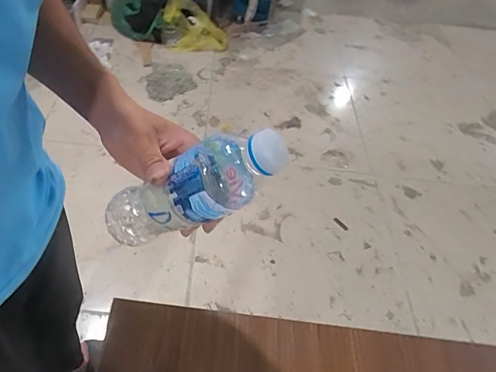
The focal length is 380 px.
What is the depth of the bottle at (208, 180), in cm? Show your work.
Opposite edges: (115, 239), (282, 137)
Real span: about 16.4 cm
Apparent span = sqrt((282 - 115)^2 + (239 - 137)^2) = 196 px
Distance = focal length * real span / apparent span = 380 * 16.4 / 196 = 31.8 cm
